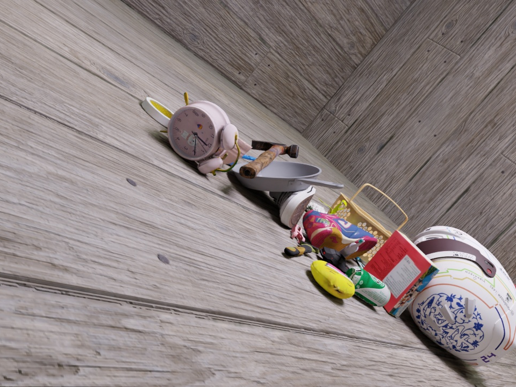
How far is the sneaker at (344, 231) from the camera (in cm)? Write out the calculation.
Edge pixels: (303, 216), (376, 244)
True size across the line of sight ≈ 18.3 cm
Size in the image = √((376 − 303)² + (244 − 216)²) = 78 px
Focal length ≈ 490 px
Depth = focal length × true size ÷ size in the image = 490 × 18.3 ÷ 78 = 115.0 cm
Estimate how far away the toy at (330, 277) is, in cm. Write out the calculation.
Edge pixels: (310, 264), (353, 295)
True size across the line of sight ≈ 9.5 cm
Size in the image = √((353 − 310)² + (295 − 264)²) = 53 px
Depth = focal length × true size ÷ size in the image = 490 × 9.5 ÷ 53 = 87.8 cm
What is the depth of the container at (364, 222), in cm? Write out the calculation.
Edge pixels: (340, 193), (387, 239)
True size across the line of sight ≈ 17.0 cm
Size in the image = √((387 − 340)² + (239 − 193)²) = 66 px
Depth = focal length × true size ÷ size in the image = 490 × 17.0 ÷ 66 = 126.2 cm
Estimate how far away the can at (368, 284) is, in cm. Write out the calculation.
Edge pixels: (345, 272), (388, 300)
True size across the line of sight ≈ 10.5 cm
Size in the image = √((388 − 345)² + (300 − 272)²) = 51 px
Depth = focal length × true size ÷ size in the image = 490 × 10.5 ÷ 51 = 100.9 cm
